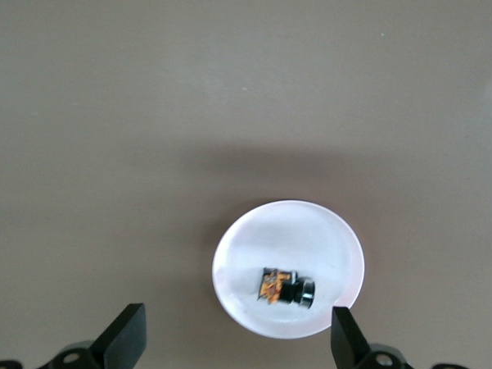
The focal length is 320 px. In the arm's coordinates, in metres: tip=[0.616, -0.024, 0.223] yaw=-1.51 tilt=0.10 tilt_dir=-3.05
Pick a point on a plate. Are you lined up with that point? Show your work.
Plate: pixel (268, 230)
Spot straight below the gripper: (250, 210)
Error right in the picture ~ 0.022 m
Error up in the picture ~ -0.030 m
Picture right, in the arm's axes = (cos(yaw), sin(yaw)) = (cos(-1.51), sin(-1.51)) = (0.061, -0.998)
Picture up, in the arm's axes = (-sin(yaw), cos(yaw)) = (0.998, 0.061)
Move = error right * picture right + error up * picture up = 0.022 * (0.061, -0.998) + (-0.030) * (0.998, 0.061) = (-0.029, -0.024) m
Goal = tip + move = (0.616, -0.024) + (-0.029, -0.024) = (0.587, -0.048) m
Length of the move = sqrt((-0.029)**2 + (-0.024)**2) = 0.038 m
Lined up (within 0.02 m)? 0.038 >= 0.02, so no
